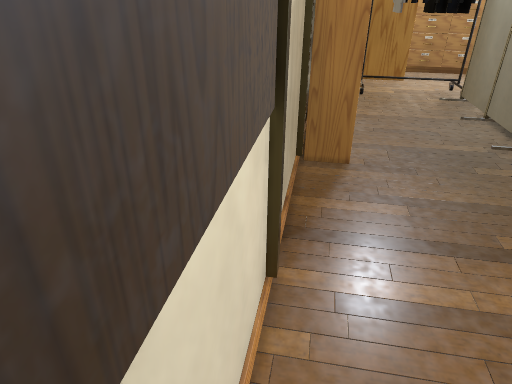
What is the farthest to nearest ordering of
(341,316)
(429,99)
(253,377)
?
(429,99)
(341,316)
(253,377)

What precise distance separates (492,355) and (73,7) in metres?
1.19

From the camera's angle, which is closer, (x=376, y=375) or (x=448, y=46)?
(x=376, y=375)

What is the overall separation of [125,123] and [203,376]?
40.6 cm

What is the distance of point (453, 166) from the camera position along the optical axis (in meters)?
2.07

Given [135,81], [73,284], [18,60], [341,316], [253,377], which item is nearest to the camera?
[18,60]

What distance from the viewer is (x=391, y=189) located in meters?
1.81

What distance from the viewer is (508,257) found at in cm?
133.7

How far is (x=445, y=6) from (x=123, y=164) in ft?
12.52

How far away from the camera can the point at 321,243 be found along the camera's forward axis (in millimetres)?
1404

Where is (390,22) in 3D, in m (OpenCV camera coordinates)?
(1.496, -1.885, 4.060)

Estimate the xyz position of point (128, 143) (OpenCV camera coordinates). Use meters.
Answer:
(-0.078, -0.030, 0.222)

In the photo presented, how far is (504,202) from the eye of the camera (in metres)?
1.71

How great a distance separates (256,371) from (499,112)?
2.67m

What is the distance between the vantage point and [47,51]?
15.1cm

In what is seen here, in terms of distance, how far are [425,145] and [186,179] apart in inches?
93.40

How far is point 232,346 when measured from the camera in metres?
0.69

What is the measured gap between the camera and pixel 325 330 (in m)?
1.03

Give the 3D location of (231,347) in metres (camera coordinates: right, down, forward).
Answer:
(-0.046, 0.289, 0.679)

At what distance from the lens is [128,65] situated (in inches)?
8.42

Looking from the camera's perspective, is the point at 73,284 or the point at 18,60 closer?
the point at 18,60

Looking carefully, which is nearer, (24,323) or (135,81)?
(24,323)

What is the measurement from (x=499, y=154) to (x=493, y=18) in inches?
53.94
